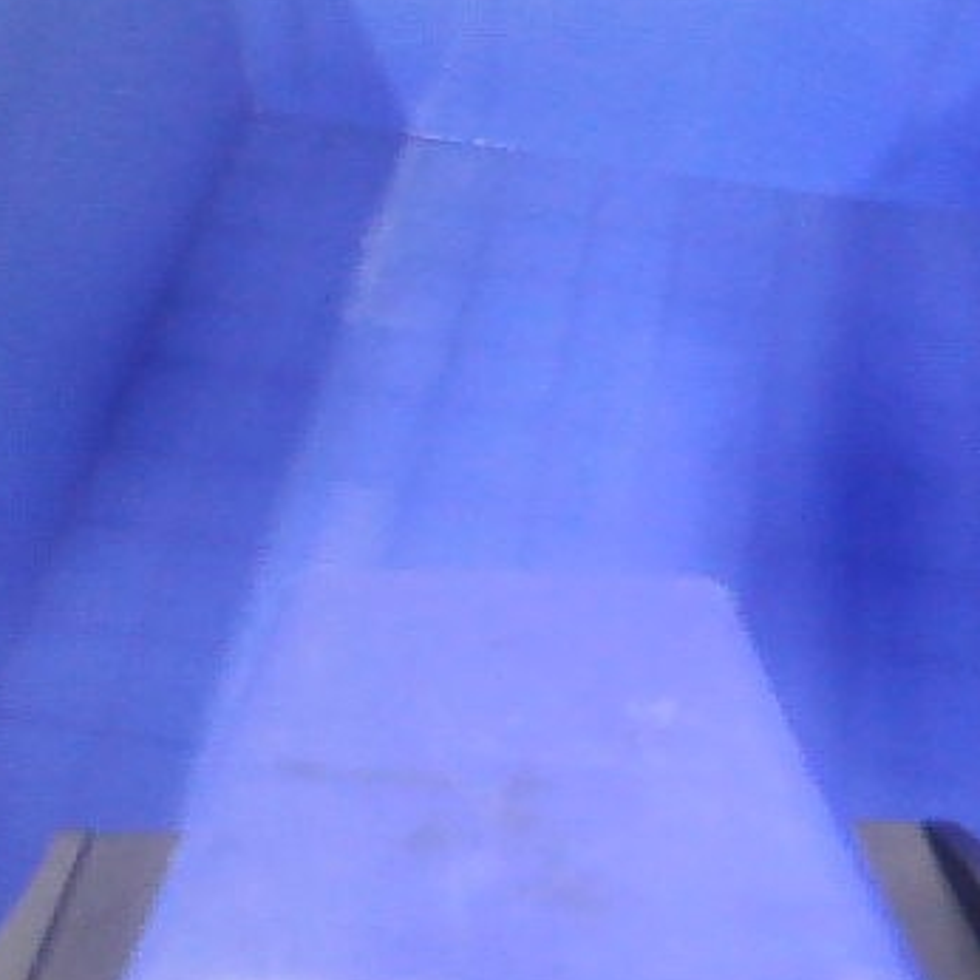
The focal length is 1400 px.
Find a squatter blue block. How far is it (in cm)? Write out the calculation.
Position in the image: (516, 978)
Endpoints: (151, 921), (885, 921)
Span in the image = 885 - 151 = 734 px
Actual span ≈ 4.0 cm
Distance = focal length × actual span / span in the image = 1400 × 4.0 / 734 = 7.6 cm
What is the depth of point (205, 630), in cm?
36.5
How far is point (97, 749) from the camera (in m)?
0.342
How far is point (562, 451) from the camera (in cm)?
40.9
